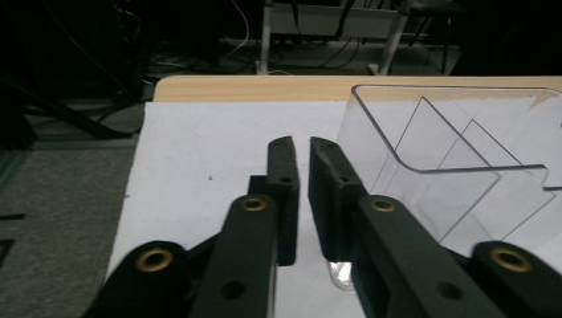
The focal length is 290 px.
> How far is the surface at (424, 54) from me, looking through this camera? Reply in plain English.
Depth: 2127 mm.
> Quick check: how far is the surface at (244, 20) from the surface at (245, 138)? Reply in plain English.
The distance is about 1602 mm.
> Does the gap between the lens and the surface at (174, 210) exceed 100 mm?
Yes
